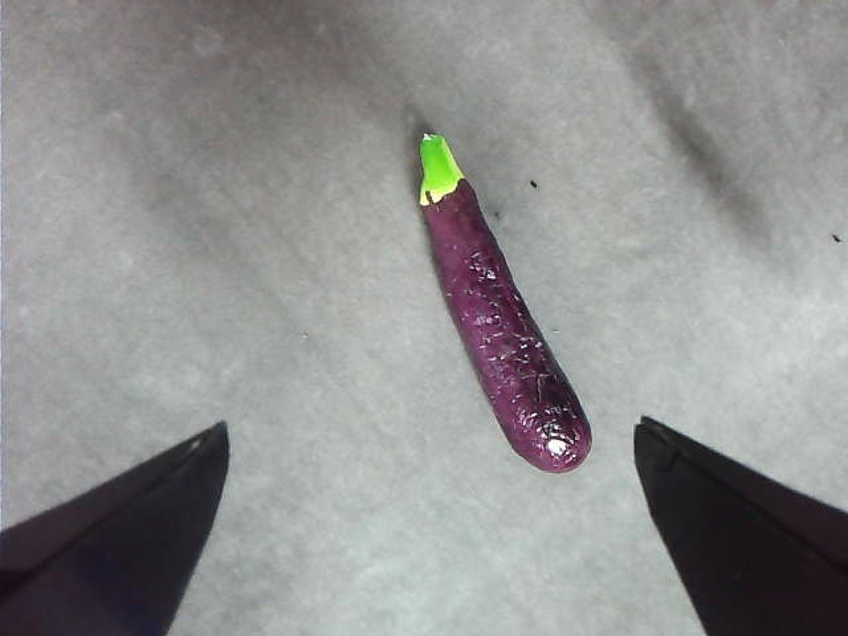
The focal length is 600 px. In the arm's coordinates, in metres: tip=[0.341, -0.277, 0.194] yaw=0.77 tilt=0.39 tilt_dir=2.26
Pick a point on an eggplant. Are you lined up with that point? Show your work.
Eggplant: at (534, 400)
Spot straight below the gripper: (423, 380)
Offset right in the image ≈ 0.051 m
Offset up in the image ≈ -0.008 m
Image right, in the arm's axes = (cos(yaw), sin(yaw)) = (cos(0.77), sin(0.77)) = (0.718, 0.696)
Image up, in the arm's axes = (-sin(yaw), cos(yaw)) = (-0.696, 0.718)
Move = offset right × image right + offset up × image up = 0.051 × (0.718, 0.696) + (-0.008) × (-0.696, 0.718) = (0.042, 0.030) m
Target = tip + move = (0.341, -0.277) + (0.042, 0.030) = (0.383, -0.247) m
Distance to move = √(0.042² + 0.030²) = 0.052 m
Lined up (within 0.02 m)? 0.052 ≥ 0.02, so no
